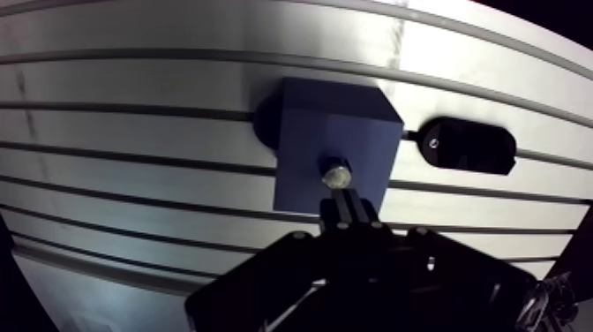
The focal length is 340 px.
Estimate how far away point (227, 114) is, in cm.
27.7
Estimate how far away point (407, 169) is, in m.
0.29
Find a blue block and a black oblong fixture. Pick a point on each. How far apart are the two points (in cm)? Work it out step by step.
Blue block: at (341, 123), depth ≈ 19.6 cm
Black oblong fixture: at (461, 144), depth ≈ 25.5 cm
Difference across the image ≈ 11.6 cm
Depth difference = 25.5 - 19.6 = 5.9 cm
Total distance = √(difference across the image² + depth difference²) = √(11.6² + 5.9²) = 13.0 cm
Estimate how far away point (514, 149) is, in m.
0.26
